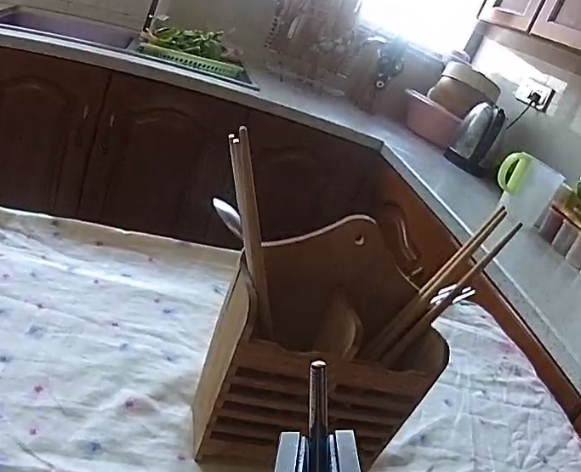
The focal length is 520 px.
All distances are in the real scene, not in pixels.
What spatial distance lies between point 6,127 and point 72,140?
18.2cm

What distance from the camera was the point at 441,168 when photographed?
1.384 m

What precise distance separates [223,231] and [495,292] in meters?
0.810

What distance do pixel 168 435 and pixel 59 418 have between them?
0.268ft

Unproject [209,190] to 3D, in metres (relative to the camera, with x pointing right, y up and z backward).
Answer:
(-0.212, 0.121, -1.371)

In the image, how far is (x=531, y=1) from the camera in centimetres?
131.8

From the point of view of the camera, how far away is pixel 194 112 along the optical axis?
126.0 centimetres

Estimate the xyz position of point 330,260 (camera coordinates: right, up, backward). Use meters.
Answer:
(0.027, -0.017, -0.359)

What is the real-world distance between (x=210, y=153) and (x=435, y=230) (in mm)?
600

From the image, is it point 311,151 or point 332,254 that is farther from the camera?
point 311,151

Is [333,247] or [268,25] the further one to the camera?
[268,25]

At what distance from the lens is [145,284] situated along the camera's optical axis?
1.674 feet

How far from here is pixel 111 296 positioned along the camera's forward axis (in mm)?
471

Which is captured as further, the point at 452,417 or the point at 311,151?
the point at 311,151

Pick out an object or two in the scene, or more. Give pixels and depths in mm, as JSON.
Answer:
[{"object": "wooden holder", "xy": [259, 402], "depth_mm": 329}]

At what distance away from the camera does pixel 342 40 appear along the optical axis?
1574 millimetres

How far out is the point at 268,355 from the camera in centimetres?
31.1

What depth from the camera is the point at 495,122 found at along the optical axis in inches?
55.69
